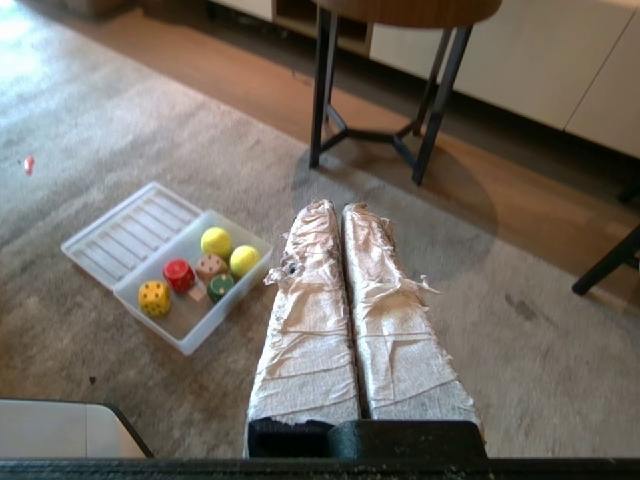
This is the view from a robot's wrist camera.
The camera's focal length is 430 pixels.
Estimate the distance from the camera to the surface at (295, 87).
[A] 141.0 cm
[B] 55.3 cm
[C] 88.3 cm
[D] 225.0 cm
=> A
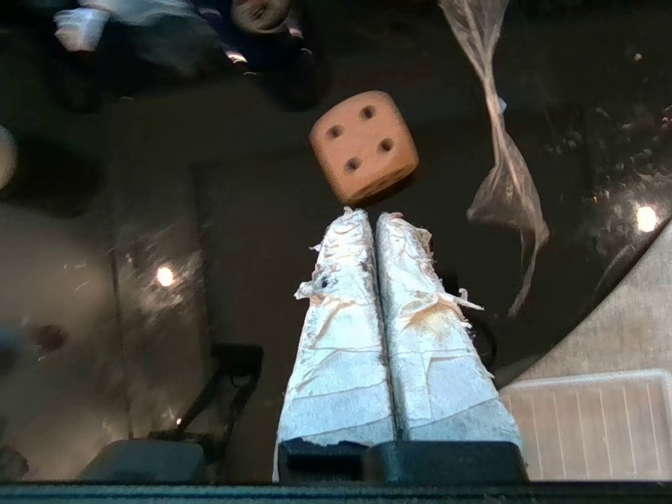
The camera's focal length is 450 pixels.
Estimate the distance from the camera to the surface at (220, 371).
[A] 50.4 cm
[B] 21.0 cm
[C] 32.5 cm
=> C
